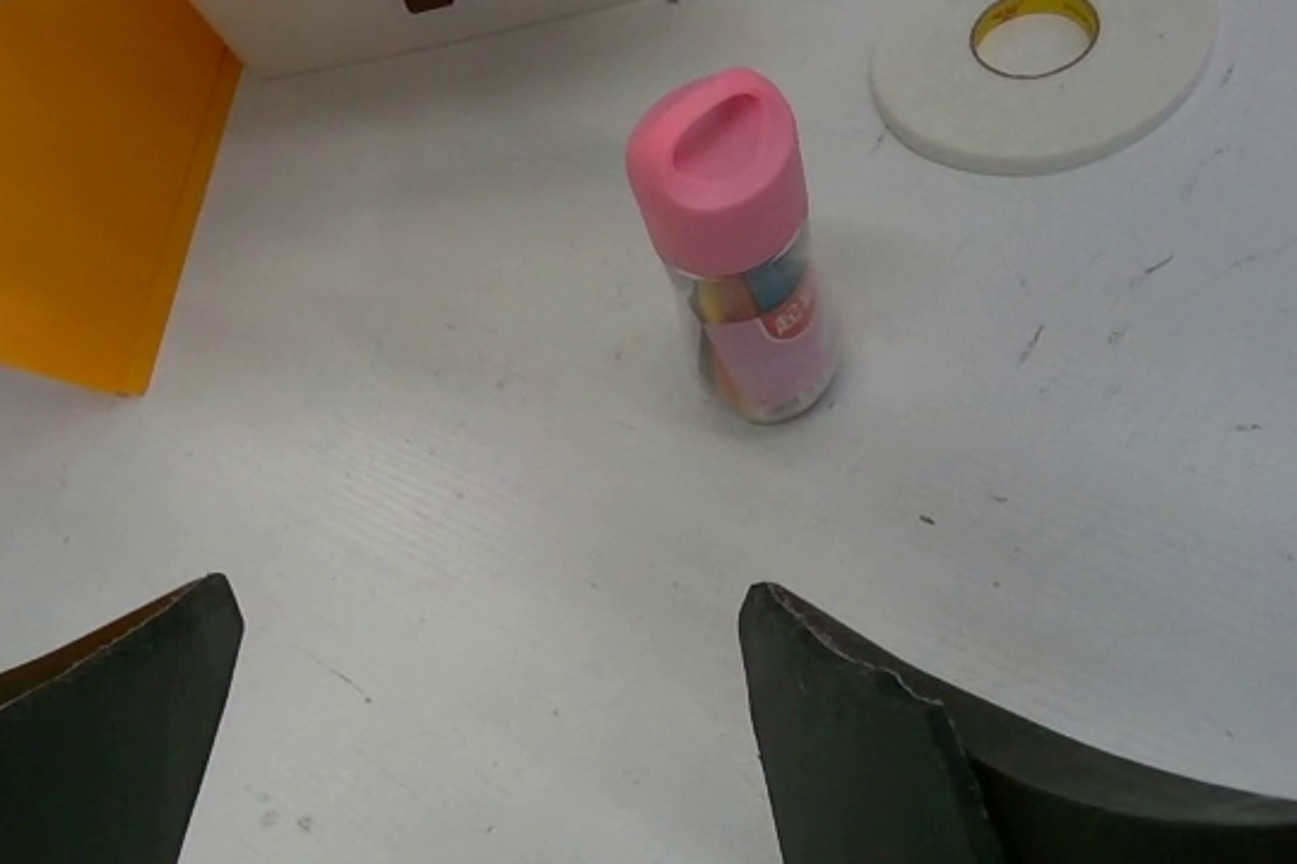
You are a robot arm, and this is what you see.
What's the range from the camera to the small pink-topped tube?
[A] 121 millimetres [B] 222 millimetres
-> [B] 222 millimetres
How much jaw opening does the small pink-topped tube require?
[A] 61 millimetres [B] 36 millimetres
-> [B] 36 millimetres
